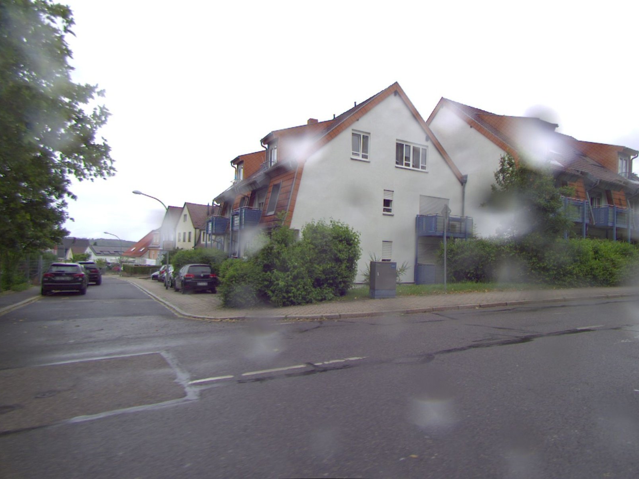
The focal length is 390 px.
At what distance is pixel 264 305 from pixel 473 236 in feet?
54.7

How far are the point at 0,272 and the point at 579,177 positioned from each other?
3300 centimetres

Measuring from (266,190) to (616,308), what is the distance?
17.0 m

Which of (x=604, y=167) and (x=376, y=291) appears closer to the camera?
(x=376, y=291)

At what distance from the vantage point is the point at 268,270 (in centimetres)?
1194

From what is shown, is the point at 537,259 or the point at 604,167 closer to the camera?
the point at 537,259

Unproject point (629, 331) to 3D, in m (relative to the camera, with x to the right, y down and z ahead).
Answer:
(5.65, 1.62, 7.03)

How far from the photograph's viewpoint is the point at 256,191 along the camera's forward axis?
25.3 m

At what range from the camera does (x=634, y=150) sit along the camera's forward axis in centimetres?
2785

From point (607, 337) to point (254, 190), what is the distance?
21.5m

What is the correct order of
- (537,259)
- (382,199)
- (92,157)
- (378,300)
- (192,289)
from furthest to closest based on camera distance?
(382,199) > (192,289) > (537,259) > (378,300) > (92,157)

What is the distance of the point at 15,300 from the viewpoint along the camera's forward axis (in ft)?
45.8

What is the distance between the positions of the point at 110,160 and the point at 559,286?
1648cm

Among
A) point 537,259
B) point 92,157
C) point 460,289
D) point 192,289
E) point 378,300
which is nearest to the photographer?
point 92,157

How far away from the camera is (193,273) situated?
1983cm

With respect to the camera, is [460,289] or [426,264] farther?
[426,264]

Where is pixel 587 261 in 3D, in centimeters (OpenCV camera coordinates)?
(1204, 96, 1740)

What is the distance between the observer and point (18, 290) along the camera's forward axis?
18.4 m

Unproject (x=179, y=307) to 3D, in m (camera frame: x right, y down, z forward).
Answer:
(-4.41, 2.06, 12.52)

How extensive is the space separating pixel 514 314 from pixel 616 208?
19412mm

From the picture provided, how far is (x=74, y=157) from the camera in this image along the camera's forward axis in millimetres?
10868

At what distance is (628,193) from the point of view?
27.6 metres

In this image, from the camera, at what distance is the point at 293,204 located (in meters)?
19.4
